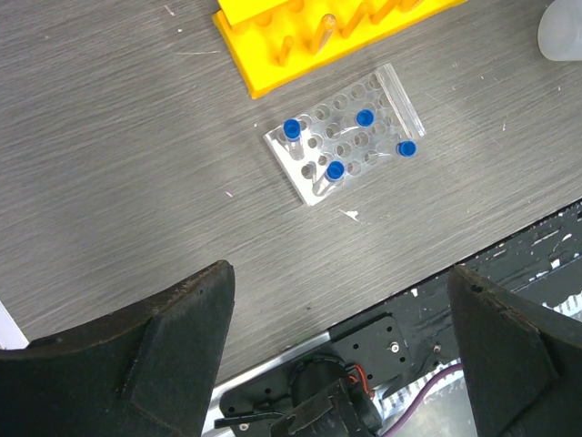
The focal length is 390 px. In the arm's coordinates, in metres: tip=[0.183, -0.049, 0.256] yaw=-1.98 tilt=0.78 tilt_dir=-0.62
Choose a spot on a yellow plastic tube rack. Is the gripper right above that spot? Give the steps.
Yellow plastic tube rack: pixel (321, 27)
Going straight down, the gripper lands at: (293, 211)
Offset right in the picture ≈ 0.016 m
Offset up in the picture ≈ 0.146 m
Picture right, in the arm's axes = (cos(yaw), sin(yaw)) = (cos(-1.98), sin(-1.98)) = (-0.398, -0.917)
Picture up, in the arm's axes = (-sin(yaw), cos(yaw)) = (0.917, -0.398)
Move = offset right * picture right + offset up * picture up = 0.016 * (-0.398, -0.917) + 0.146 * (0.917, -0.398) = (0.128, -0.073) m
New position = tip + move = (0.183, -0.049) + (0.128, -0.073) = (0.311, -0.122) m
Length of the move = sqrt(0.128^2 + (-0.073)^2) = 0.147 m
Lined up (within 0.02 m)? 0.147 >= 0.02, so no
